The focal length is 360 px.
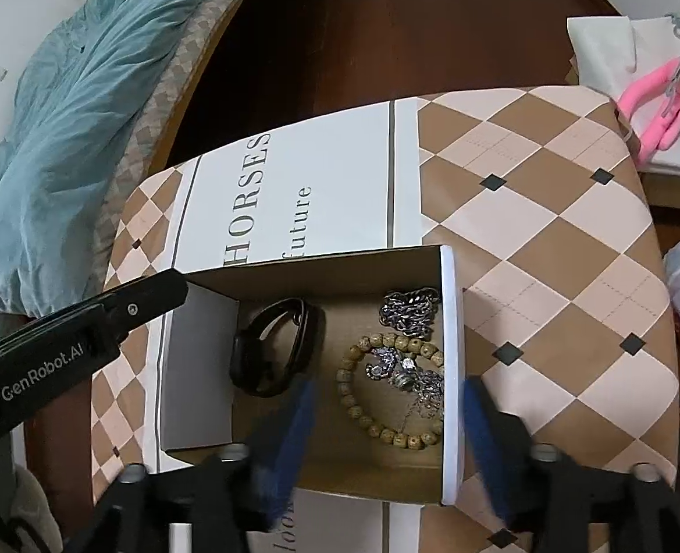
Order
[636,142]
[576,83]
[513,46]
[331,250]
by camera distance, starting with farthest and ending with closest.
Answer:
[513,46]
[576,83]
[636,142]
[331,250]

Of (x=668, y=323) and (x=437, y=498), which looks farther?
(x=668, y=323)

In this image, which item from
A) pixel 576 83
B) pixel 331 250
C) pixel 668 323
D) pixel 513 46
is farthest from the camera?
pixel 513 46

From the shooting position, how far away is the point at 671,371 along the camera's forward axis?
146mm

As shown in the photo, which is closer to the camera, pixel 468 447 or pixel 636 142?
pixel 468 447

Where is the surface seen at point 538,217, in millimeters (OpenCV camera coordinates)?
(132, -41, 213)

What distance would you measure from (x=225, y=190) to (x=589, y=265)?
12.71 inches

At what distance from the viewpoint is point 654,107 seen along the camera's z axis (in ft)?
1.315

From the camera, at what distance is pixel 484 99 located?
258mm

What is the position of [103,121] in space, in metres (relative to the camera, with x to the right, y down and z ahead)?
(-0.380, -0.243, 0.437)

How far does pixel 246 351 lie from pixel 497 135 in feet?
0.803

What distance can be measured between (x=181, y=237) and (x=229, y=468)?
1.055 feet

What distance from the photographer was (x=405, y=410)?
211mm

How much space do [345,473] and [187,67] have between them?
0.757 metres

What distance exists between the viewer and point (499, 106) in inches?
9.86

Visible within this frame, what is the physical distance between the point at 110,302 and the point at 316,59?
4.013 feet

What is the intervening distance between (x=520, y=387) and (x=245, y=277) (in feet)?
0.601

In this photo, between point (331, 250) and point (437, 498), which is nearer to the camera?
point (437, 498)

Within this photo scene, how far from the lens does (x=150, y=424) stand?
0.297m

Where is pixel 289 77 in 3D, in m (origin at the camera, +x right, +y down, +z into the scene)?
(-0.193, -0.682, 1.098)

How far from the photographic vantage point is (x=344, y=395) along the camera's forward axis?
225mm

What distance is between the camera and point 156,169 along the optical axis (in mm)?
589

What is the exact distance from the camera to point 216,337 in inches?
10.06
